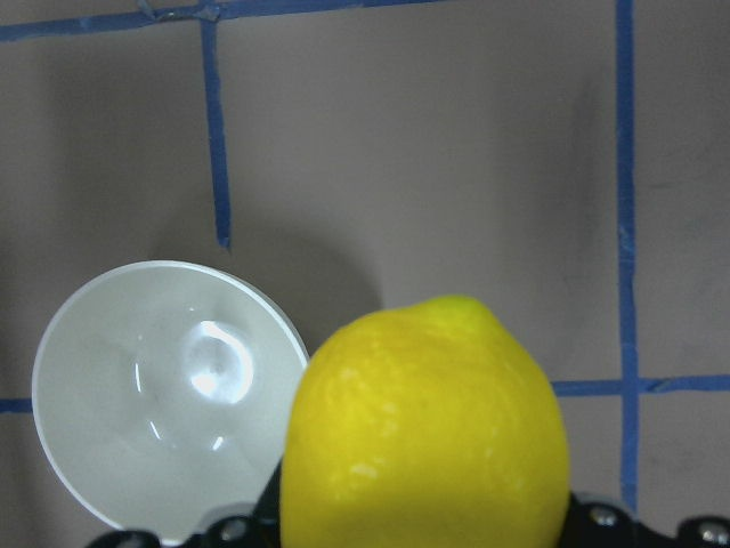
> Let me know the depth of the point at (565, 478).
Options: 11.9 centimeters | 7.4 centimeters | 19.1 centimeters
11.9 centimeters
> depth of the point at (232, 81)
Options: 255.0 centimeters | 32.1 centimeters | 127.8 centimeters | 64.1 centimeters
32.1 centimeters
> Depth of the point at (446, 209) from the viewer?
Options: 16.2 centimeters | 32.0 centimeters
32.0 centimeters
